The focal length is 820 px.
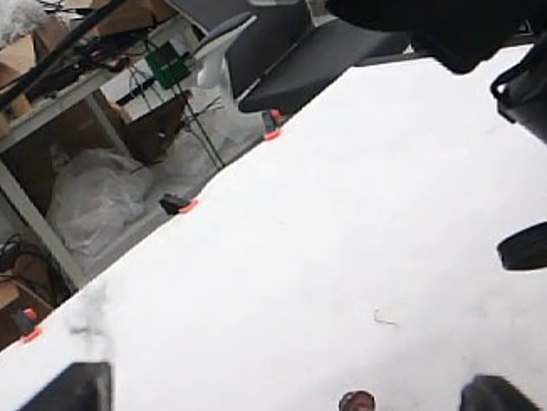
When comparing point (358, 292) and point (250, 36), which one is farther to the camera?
point (250, 36)

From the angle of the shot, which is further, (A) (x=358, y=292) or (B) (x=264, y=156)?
(B) (x=264, y=156)

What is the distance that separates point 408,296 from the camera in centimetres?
51.5

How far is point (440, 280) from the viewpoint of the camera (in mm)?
511

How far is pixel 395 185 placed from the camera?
0.658 m

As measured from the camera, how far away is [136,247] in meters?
0.856

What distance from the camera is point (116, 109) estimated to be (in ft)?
11.514

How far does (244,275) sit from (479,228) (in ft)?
0.679

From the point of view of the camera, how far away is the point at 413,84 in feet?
2.732

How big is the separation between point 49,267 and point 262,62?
3.276 ft

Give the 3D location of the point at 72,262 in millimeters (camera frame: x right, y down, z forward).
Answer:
(-662, 189, 2766)

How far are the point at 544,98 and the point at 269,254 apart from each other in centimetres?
45.8

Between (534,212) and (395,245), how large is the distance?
100 mm

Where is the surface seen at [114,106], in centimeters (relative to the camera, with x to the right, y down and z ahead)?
(-66.6, -41.6, 352.1)

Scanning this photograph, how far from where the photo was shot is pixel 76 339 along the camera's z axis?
0.737 m

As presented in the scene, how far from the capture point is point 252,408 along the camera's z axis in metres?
0.502

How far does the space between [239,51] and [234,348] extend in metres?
2.280

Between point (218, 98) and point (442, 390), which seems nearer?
point (442, 390)

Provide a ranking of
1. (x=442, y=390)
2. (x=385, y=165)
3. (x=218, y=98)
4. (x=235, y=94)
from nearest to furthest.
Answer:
(x=442, y=390) < (x=385, y=165) < (x=235, y=94) < (x=218, y=98)

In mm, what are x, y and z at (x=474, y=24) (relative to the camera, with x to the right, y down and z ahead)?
(55, -50, 230)

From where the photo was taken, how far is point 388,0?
0.234 meters

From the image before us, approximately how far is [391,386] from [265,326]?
0.484 feet

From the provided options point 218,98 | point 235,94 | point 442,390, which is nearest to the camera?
point 442,390
